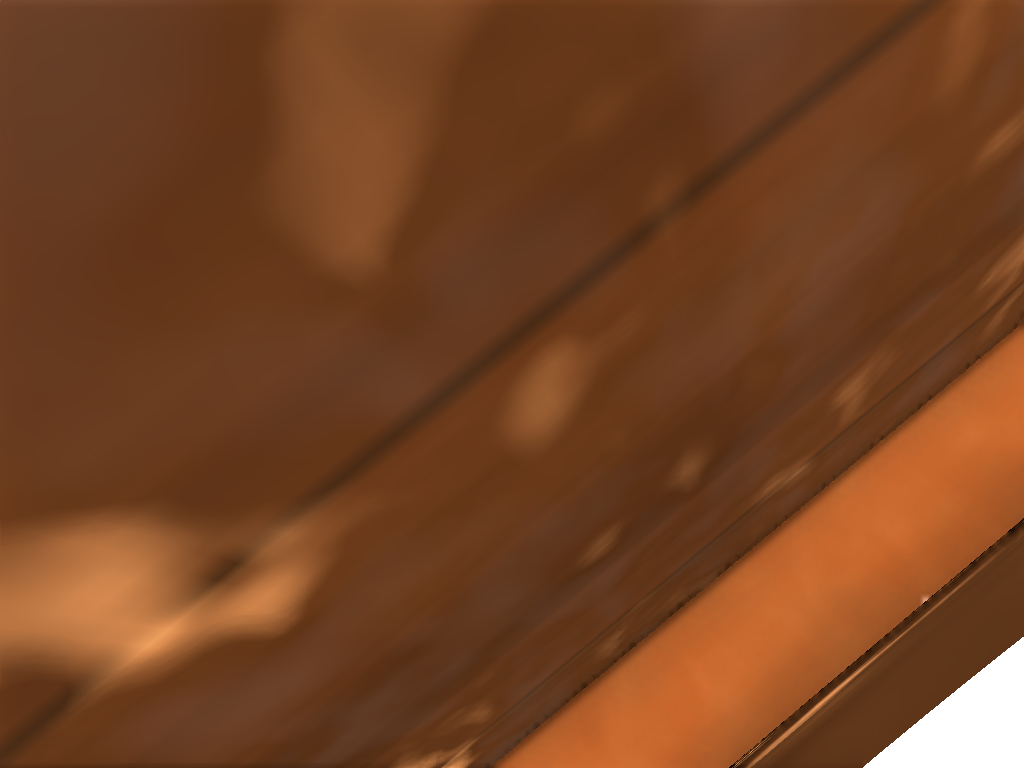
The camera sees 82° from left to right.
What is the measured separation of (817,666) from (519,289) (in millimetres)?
340

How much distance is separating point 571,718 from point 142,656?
317 mm

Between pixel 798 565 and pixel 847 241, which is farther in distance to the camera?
pixel 798 565

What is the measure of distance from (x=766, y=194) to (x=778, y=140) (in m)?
0.014

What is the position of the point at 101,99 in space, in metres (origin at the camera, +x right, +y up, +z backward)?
(-0.044, 0.030, -0.062)

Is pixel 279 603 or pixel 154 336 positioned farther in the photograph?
pixel 279 603

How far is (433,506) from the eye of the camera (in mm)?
147

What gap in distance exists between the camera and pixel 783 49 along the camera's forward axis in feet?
0.366

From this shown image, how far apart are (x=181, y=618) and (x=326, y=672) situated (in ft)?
0.209

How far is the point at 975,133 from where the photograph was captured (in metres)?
0.177

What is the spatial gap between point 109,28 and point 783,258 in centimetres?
15.5

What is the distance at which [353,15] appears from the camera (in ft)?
0.229

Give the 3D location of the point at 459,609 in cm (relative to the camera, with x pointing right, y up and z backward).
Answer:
(-1.7, -7.5, -19.5)

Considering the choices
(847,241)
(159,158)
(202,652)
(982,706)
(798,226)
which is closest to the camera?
(159,158)

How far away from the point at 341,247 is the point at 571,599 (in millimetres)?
205

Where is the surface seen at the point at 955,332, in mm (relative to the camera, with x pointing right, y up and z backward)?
(236, 27, -312)

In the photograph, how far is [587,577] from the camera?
24.4 centimetres

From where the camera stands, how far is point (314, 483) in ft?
0.388

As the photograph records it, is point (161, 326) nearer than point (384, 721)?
Yes

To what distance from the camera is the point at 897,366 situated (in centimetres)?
29.4

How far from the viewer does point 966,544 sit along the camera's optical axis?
34.3cm

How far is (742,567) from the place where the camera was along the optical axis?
1.246 ft

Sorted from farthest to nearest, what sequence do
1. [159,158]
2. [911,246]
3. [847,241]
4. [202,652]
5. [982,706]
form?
[982,706]
[911,246]
[847,241]
[202,652]
[159,158]
